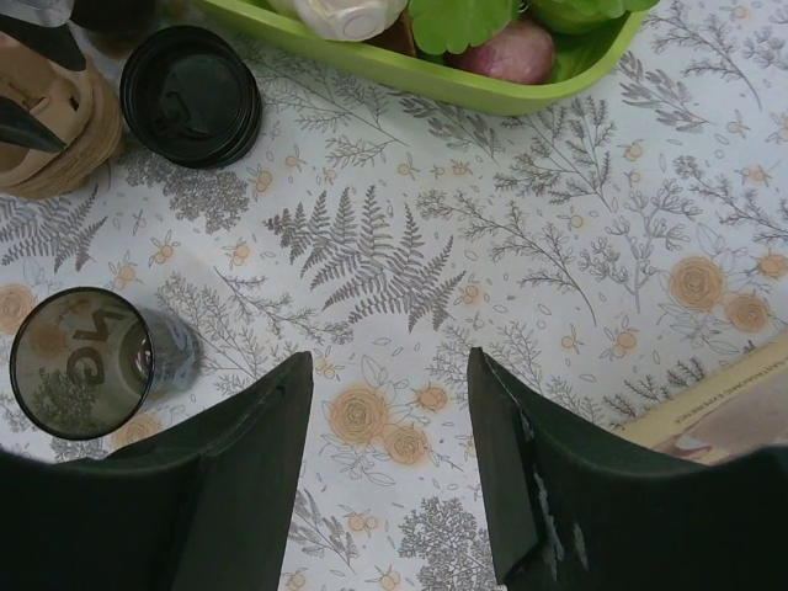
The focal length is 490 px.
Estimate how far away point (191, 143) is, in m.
0.352
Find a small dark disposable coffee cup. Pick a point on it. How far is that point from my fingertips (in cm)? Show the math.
Where the fingertips would meet: pixel (389, 363), depth ~ 14.9 cm
Small dark disposable coffee cup: pixel (190, 95), depth ~ 34.8 cm
Ahead = object depth - fingertip depth = 34.8 - 14.9 = 19.9 cm
Right of the fingertips ~ -14.7 cm
Down from the fingertips ~ -16.8 cm
Distance = sqrt(ahead**2 + right**2 + down**2) = sqrt(19.9**2 + (-14.7)**2 + (-16.8)**2) = 29.9 cm
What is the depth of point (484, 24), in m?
0.256
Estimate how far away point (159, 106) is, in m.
0.351
